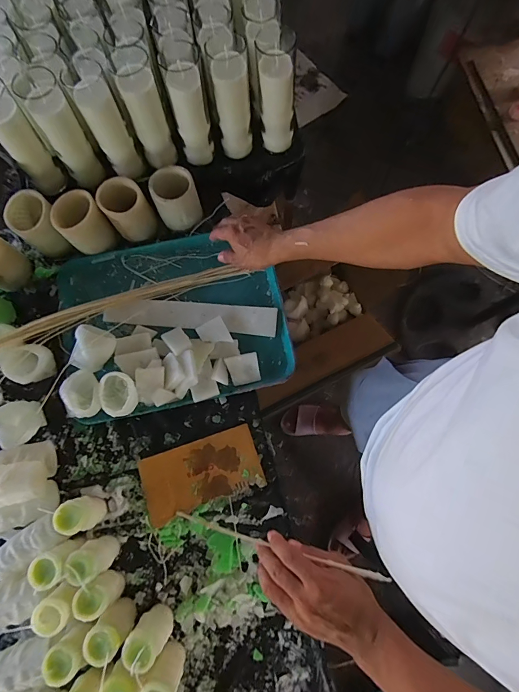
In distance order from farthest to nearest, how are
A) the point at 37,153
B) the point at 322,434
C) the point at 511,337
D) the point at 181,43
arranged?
the point at 322,434 → the point at 37,153 → the point at 181,43 → the point at 511,337

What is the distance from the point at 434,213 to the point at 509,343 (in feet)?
0.70

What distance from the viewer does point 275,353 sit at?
0.73 m

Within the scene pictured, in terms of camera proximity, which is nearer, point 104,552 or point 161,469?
point 104,552

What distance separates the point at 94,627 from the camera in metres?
0.55

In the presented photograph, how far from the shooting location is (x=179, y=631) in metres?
0.64

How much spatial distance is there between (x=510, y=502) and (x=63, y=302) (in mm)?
805

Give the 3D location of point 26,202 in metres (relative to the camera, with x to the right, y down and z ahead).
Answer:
(-0.464, -0.285, 0.720)

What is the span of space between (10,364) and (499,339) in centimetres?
76.6

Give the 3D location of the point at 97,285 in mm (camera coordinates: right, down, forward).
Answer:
(-350, -131, 782)

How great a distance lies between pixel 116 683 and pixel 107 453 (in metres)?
0.35

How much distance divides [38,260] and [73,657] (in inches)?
29.57

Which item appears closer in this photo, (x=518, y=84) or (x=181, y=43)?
(x=181, y=43)

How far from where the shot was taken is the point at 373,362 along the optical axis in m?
0.97

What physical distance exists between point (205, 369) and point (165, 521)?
0.29m

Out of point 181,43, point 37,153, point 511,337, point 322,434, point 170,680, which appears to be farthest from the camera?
point 322,434

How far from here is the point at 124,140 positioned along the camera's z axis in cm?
73.1

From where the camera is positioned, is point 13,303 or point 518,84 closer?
point 13,303

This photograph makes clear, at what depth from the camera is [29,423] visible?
2.307 feet

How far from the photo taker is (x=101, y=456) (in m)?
0.71

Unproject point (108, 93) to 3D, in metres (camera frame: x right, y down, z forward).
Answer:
(-0.273, -0.456, 0.653)

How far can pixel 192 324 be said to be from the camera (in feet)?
2.43

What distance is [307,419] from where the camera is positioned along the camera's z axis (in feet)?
4.55
